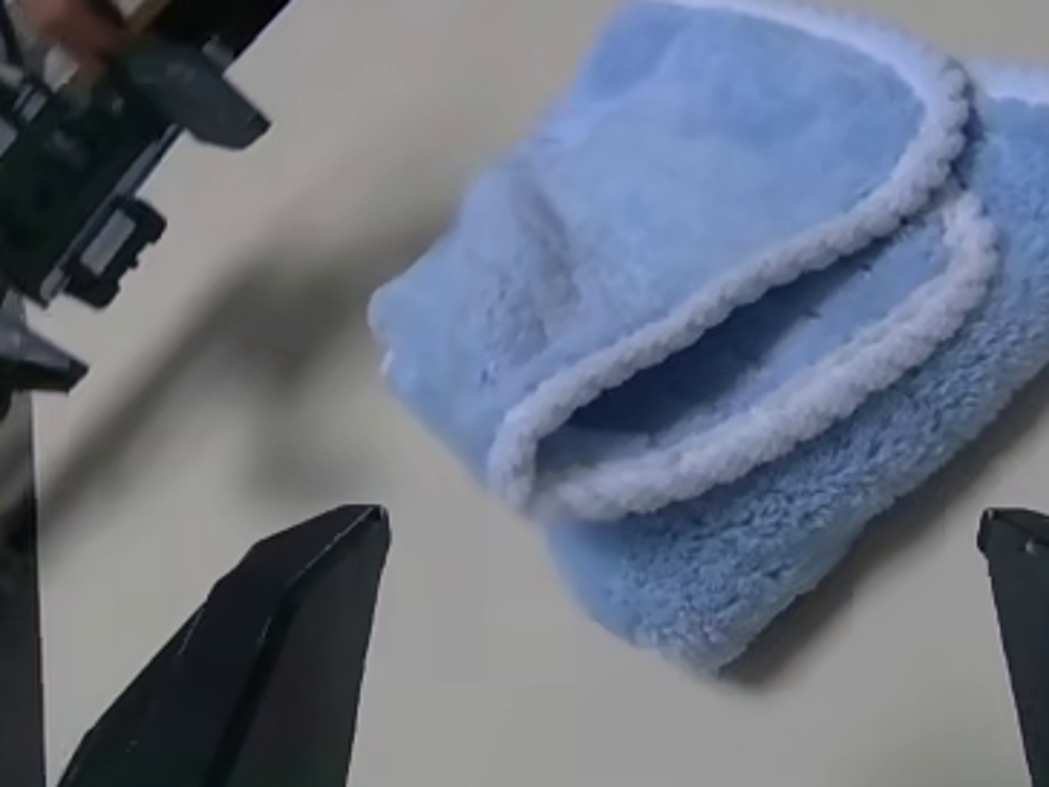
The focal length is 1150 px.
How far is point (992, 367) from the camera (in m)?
0.198
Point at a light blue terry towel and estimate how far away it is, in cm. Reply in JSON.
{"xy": [791, 243], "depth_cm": 21.3}
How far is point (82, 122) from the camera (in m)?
0.322
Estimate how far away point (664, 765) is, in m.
0.217
